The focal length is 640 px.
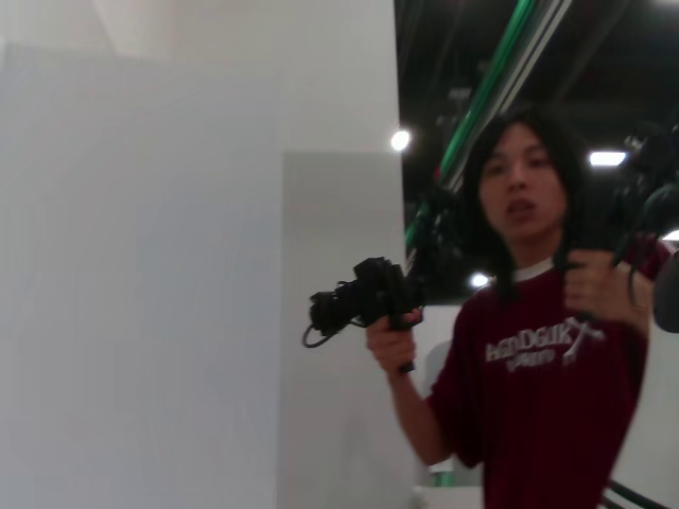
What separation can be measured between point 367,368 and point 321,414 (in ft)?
0.660

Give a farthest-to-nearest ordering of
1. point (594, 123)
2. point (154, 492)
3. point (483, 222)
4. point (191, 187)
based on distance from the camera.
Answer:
point (594, 123), point (483, 222), point (191, 187), point (154, 492)

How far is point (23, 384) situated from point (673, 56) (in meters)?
5.007

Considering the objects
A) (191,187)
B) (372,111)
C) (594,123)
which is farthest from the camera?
(594,123)

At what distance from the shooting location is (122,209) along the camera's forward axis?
875 mm

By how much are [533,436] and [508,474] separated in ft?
0.272

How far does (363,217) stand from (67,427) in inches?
59.49

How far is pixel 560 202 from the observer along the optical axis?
1.127 meters

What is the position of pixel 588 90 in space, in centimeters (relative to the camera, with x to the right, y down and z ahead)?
(197.2, -129.0, 503.5)

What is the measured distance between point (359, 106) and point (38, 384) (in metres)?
1.734

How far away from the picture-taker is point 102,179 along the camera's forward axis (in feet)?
2.900

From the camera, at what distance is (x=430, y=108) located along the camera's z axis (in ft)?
18.052

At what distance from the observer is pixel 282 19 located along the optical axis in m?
2.383

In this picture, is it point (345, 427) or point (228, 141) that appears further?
point (345, 427)

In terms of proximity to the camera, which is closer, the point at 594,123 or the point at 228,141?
the point at 228,141

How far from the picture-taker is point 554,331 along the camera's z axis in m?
1.074

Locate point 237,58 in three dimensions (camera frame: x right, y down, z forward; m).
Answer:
(-0.340, -0.709, 2.316)

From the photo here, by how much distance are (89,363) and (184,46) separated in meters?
1.760

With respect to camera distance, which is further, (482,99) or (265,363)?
(482,99)

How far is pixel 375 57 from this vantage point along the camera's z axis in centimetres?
238.0

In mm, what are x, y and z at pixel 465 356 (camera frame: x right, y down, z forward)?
(245, 184, 1198)

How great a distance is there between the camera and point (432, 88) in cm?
528.0

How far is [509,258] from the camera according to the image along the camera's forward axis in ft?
3.925
